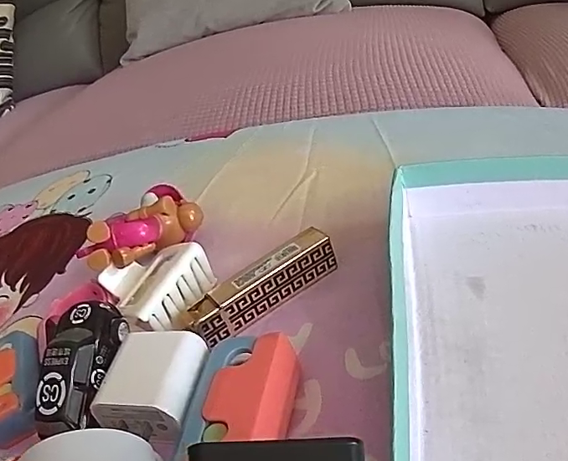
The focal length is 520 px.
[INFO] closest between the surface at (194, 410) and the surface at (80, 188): The surface at (194, 410).
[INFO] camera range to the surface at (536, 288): 214mm.
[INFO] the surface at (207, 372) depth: 207mm.
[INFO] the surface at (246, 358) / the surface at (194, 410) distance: 32mm.
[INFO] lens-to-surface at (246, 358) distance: 210mm.
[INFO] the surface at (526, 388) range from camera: 174mm.
